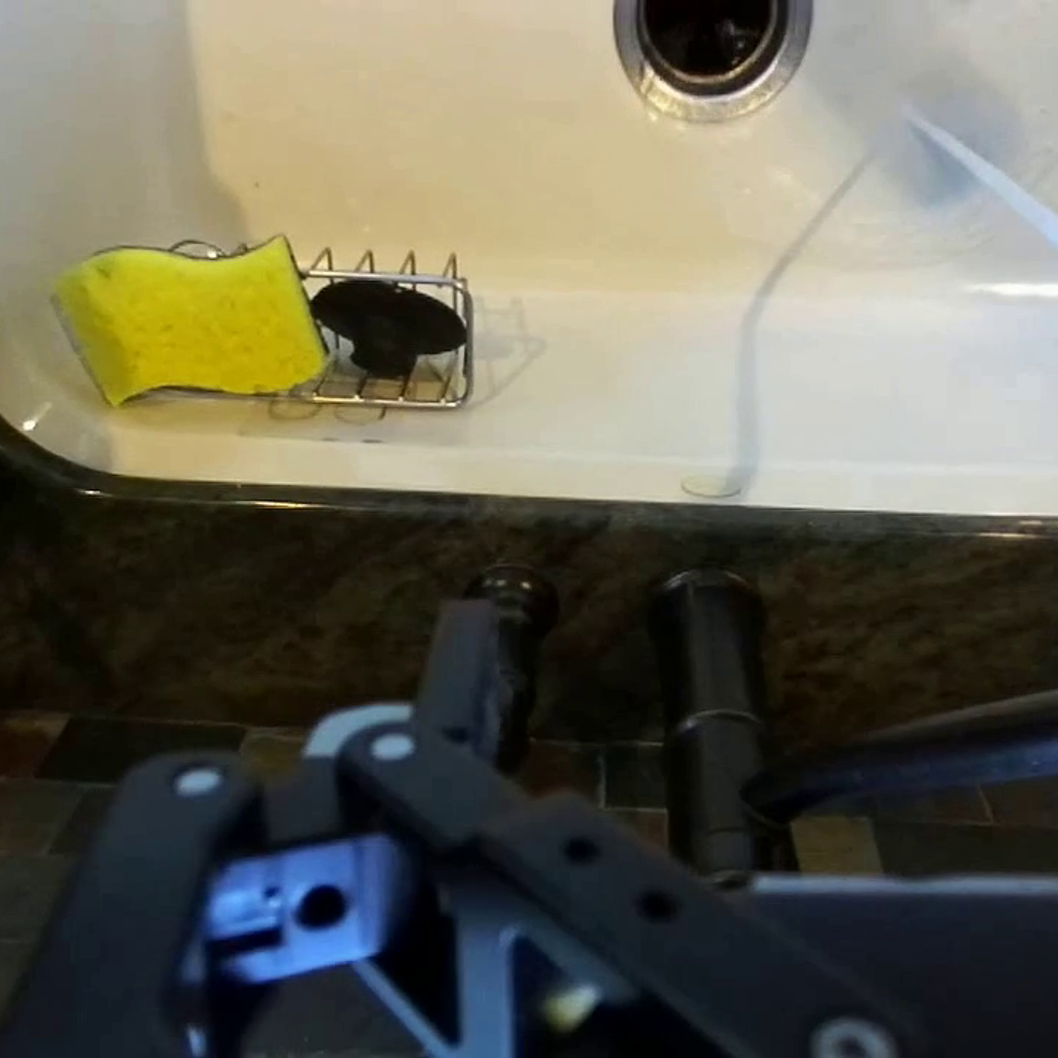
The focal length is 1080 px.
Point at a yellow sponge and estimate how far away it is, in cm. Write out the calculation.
Position in the image: (181, 321)
Edges: (69, 331), (309, 310)
Apparent size = sqrt((309 - 69)^2 + (331 - 310)^2) = 241 px
Actual size: about 12.0 cm
Distance = focal length * actual size / apparent size = 1080 * 12.0 / 241 = 53.8 cm
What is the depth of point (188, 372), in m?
0.552
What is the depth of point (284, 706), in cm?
59.3
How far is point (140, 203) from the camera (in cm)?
62.6
